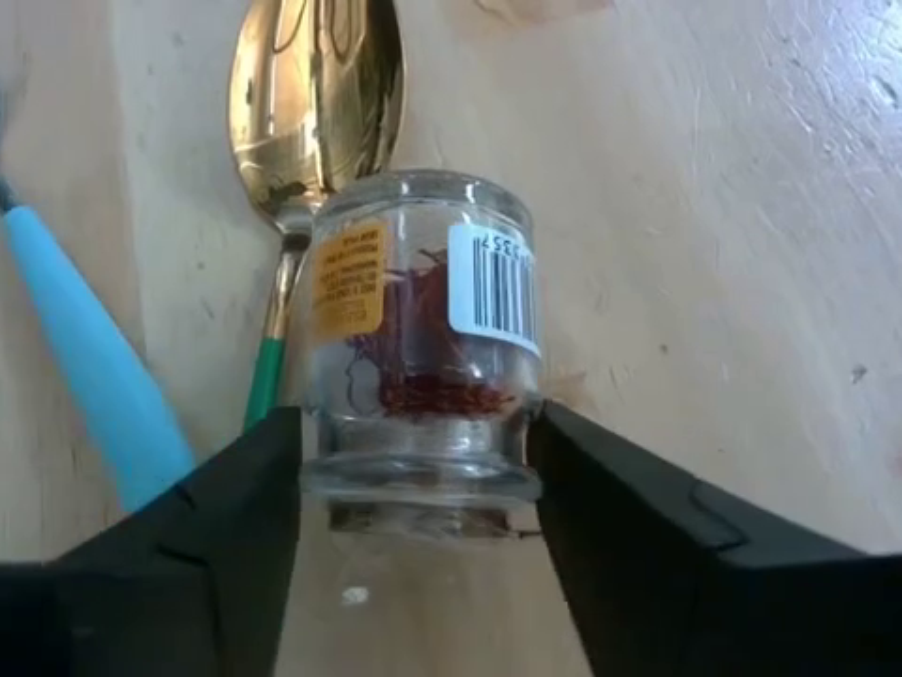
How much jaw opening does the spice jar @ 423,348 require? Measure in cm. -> 4 centimetres
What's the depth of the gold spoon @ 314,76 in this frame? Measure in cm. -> 13 centimetres
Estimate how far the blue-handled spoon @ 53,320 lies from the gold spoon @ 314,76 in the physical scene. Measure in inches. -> 3 inches
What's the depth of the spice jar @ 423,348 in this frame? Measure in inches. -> 4 inches
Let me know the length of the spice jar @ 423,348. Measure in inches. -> 2 inches
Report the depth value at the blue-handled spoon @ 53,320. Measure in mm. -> 134 millimetres
